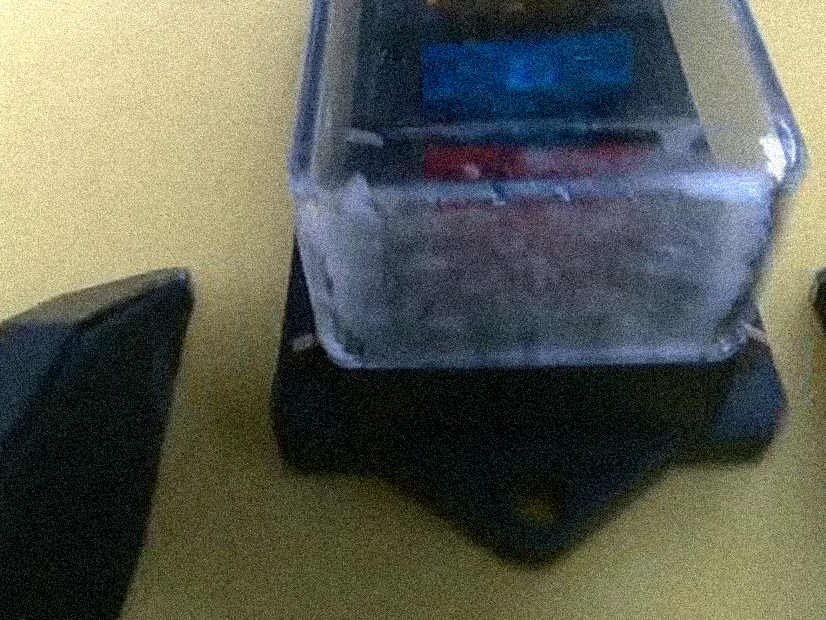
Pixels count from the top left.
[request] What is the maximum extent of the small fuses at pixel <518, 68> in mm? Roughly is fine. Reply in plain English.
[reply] The actual length of the small fuses at pixel <518, 68> is close to 19 millimeters.
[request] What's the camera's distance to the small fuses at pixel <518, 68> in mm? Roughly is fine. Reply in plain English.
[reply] In camera coordinates, the small fuses at pixel <518, 68> has a depth of 83 millimeters.
